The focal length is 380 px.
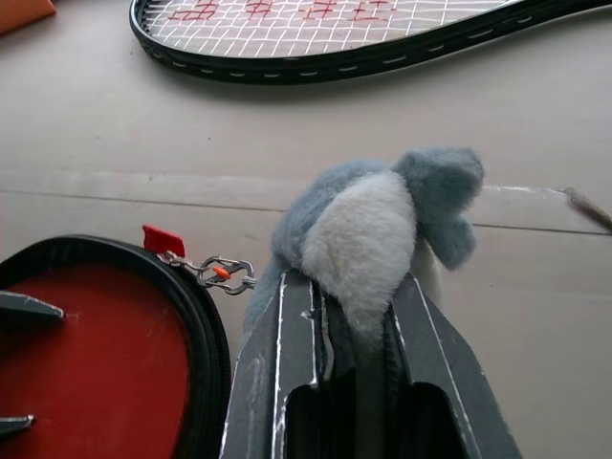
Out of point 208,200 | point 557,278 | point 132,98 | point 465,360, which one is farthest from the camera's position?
point 132,98

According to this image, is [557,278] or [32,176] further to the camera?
[32,176]

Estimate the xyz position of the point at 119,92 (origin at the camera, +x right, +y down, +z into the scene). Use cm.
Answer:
(-13.3, -10.1, 27.4)

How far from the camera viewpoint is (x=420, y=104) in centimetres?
21.4

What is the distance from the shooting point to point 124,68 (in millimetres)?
293

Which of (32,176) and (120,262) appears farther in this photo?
(32,176)

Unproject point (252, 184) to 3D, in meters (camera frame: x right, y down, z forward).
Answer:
(-0.025, -0.024, 0.201)

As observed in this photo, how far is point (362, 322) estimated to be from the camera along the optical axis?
2.64 inches

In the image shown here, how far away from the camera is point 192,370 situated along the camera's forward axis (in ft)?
0.478

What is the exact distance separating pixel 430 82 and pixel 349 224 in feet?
0.606

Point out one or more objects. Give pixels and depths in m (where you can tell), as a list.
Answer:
- grey plush zipper charm [374,229]: 0.073 m
- small metal clip chain [215,270]

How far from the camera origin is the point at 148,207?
20.2 centimetres

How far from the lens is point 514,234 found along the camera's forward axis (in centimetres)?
15.9

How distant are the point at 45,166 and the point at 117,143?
0.048 m

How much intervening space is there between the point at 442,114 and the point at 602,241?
0.326ft

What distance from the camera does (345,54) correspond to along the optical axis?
0.235 m

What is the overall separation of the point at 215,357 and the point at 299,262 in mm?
87

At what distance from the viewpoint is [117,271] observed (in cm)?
17.4
